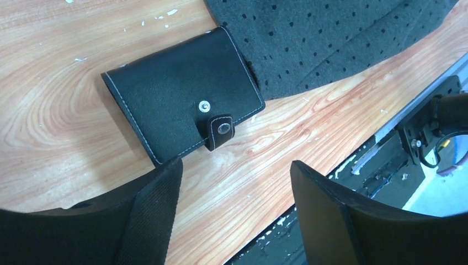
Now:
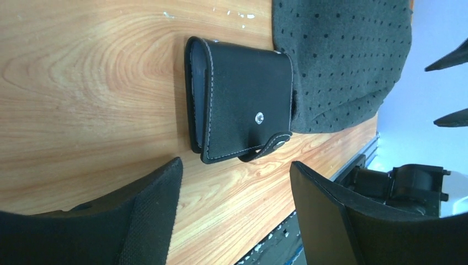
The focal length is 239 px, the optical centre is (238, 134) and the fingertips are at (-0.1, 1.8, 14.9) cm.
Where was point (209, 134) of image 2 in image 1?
[148, 145]
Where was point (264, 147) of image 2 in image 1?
[211, 136]
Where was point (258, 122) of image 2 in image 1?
[204, 111]
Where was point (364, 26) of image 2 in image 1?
out of view
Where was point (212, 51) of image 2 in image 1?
[115, 81]
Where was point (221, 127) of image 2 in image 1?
[157, 135]
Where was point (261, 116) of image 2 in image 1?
[206, 104]
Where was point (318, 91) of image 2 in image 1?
[302, 40]
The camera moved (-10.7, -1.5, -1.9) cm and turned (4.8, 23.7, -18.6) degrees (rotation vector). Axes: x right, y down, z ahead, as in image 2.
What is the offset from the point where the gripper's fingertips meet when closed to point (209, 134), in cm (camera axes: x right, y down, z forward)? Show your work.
Match in image 1: (148, 145)
Lens distortion: small
Corrected for the turn = (148, 145) rotated by (-4.8, -23.7, 18.6) degrees = (4, 114)
Parallax in x = 4 - 209 = -205 px
Pixels from centre = 4 - 238 = -234 px
Depth = (focal length × move right - pixels from centre × move ahead) / parallax = (239 × (-10.7) - (-234) × (-1.9)) / (-205) = (-2557.3 - 444.6) / (-205) = -3001.9 / (-205) = 14.6 cm
Right of the camera = (x - centre x) × depth / focal length = (209 - 238) × 14.6 / 239 = -1.8 cm
Down from the camera = (y - centre y) × depth / focal length = (134 - 134) × 14.6 / 239 = 0.0 cm
From the fingertips = (right, down, depth) - fingertips = (-1.8, 0.0, 14.6) - (-0.1, 1.8, 14.9) = (-1.7, -1.8, -0.3) cm
Would the fingertips close on that exact spot? maybe
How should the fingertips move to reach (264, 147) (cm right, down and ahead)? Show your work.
Match in image 1: (211, 136)
Lens distortion: small
Corrected for the turn = (211, 136) rotated by (-4.8, -23.7, 18.6) degrees = (98, 130)
Parallax in x = 98 - 264 = -166 px
Pixels from centre = 98 - 238 = -140 px
Depth = (focal length × move right - pixels from centre × move ahead) / parallax = (239 × (-10.7) - (-140) × (-1.9)) / (-166) = (-2557.3 - 266) / (-166) = -2823.3 / (-166) = 17.0 cm
Right of the camera = (x - centre x) × depth / focal length = (264 - 238) × 17.0 / 239 = 1.8 cm
Down from the camera = (y - centre y) × depth / focal length = (147 - 134) × 17.0 / 239 = 0.9 cm
From the fingertips = (right, down, depth) - fingertips = (1.8, 0.9, 17.0) - (-0.1, 1.8, 14.9) = (1.9, -0.9, 2.1) cm
Would the fingertips close on that exact spot? no
